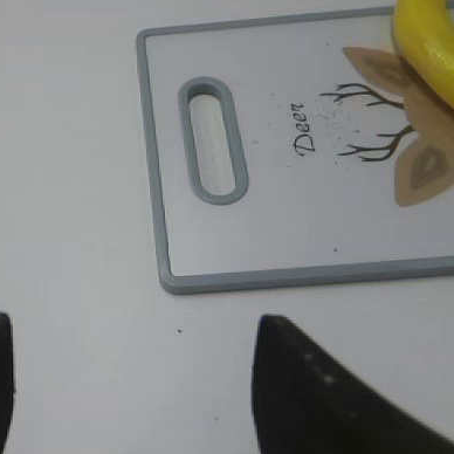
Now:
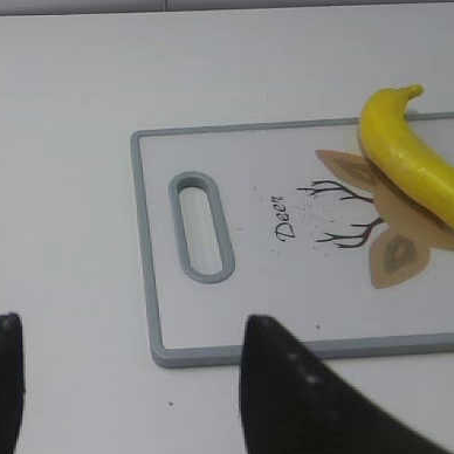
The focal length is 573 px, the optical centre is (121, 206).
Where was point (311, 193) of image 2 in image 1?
[336, 99]
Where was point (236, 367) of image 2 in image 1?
[248, 294]
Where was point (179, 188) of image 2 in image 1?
[189, 97]
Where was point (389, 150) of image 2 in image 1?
[426, 48]
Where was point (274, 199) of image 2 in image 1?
[294, 107]
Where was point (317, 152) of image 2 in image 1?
[345, 50]
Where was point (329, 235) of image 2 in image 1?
[352, 148]
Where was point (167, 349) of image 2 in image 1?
[177, 276]
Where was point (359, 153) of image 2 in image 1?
[392, 50]
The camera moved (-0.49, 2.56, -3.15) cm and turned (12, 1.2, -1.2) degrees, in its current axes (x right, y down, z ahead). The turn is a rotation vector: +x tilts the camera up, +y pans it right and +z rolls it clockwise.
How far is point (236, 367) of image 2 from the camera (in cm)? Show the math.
In image 1: (248, 294)
Lens distortion: small
Corrected for the turn = (248, 294) rotated by (-12, -1.2, 1.2) degrees = (239, 425)
Shift in y = 425 − 367 = 58 px
Pixels from centre = 425 − 206 = 219 px
Depth = (focal length × move down − pixels from centre × move ahead) ÷ shift = (573 × 2.56 − 219 × (-3.15)) ÷ 58 = (1466.88 − (-689.85)) ÷ 58 = 2156.73 ÷ 58 = 37.2 cm
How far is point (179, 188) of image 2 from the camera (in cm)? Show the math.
In image 1: (189, 97)
Lens distortion: small
Corrected for the turn = (189, 97) rotated by (-12, -1.2, 1.2) degrees = (177, 220)
Shift in y = 220 − 188 = 32 px
Pixels from centre = 220 − 206 = 14 px
Depth = (focal length × move down − pixels from centre × move ahead) ÷ shift = (573 × 2.56 − 14 × (-3.15)) ÷ 32 = (1466.88 − (-44.1)) ÷ 32 = 1510.98 ÷ 32 = 47.2 cm
